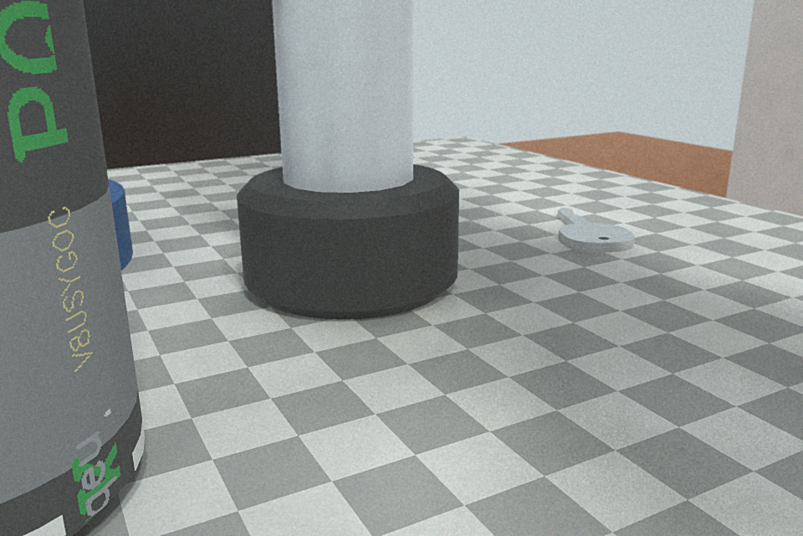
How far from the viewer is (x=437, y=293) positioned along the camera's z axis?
215mm

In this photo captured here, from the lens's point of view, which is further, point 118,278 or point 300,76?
point 300,76

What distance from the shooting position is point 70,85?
10.5 centimetres

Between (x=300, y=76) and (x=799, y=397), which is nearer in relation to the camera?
(x=799, y=397)

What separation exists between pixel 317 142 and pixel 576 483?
4.61 inches

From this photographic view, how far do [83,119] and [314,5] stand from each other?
0.324ft

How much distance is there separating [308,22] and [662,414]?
0.436 feet

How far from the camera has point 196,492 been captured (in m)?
0.13

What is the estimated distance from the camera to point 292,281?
0.667 ft

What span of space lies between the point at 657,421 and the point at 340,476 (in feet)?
0.23

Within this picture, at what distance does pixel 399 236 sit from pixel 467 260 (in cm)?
6.4

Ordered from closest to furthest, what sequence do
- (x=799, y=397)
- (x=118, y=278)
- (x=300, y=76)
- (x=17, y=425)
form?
(x=17, y=425) → (x=118, y=278) → (x=799, y=397) → (x=300, y=76)

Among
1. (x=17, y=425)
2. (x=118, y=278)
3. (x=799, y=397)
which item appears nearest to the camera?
(x=17, y=425)

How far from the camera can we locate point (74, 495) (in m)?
0.11

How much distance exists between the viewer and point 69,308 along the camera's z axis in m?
0.11

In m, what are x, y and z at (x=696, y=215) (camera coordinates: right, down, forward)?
(0.129, -0.023, 0.315)

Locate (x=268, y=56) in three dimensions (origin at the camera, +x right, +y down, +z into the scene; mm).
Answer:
(-117, -187, 635)

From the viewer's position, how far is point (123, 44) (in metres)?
0.58

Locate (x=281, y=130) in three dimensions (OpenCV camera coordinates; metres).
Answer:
(-0.036, -0.041, 0.214)

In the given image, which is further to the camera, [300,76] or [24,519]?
[300,76]

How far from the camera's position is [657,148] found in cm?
536.1

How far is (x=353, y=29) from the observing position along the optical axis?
0.19 metres

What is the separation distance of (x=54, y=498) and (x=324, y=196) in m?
0.11
